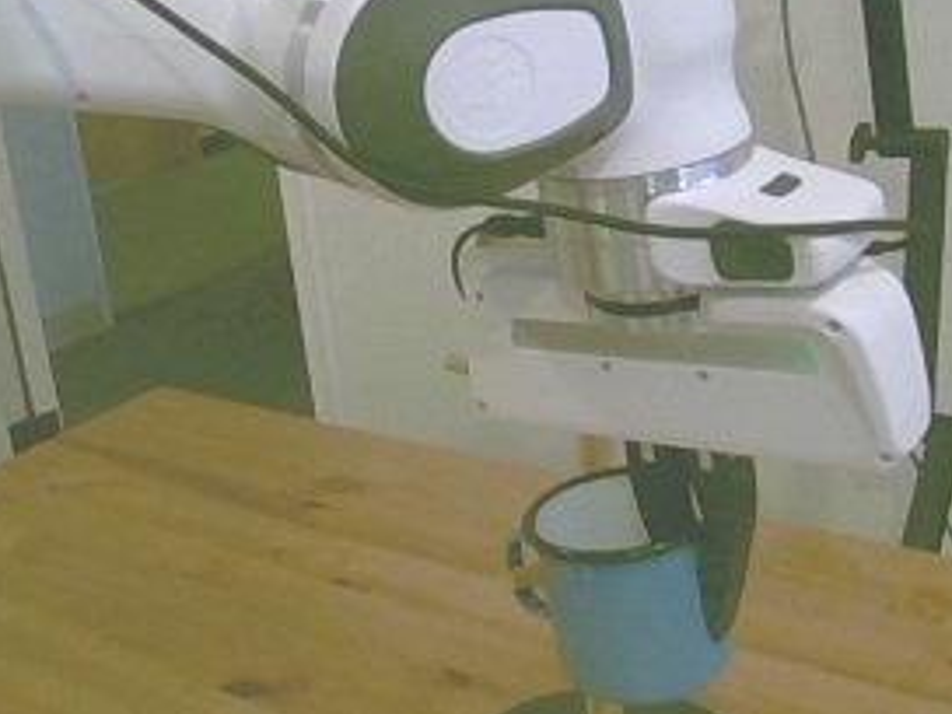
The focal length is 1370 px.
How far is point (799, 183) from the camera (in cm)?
51.8
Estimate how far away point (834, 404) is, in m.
0.513
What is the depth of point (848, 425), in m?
0.512
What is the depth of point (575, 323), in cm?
58.2
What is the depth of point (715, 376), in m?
0.543
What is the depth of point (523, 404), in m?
0.613
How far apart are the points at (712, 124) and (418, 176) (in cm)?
12.2
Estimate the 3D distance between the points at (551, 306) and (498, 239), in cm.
4.3
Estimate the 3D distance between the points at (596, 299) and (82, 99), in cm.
21.9
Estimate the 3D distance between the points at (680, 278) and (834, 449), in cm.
8.8
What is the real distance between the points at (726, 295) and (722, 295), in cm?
0.1
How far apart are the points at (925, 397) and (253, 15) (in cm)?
29.5
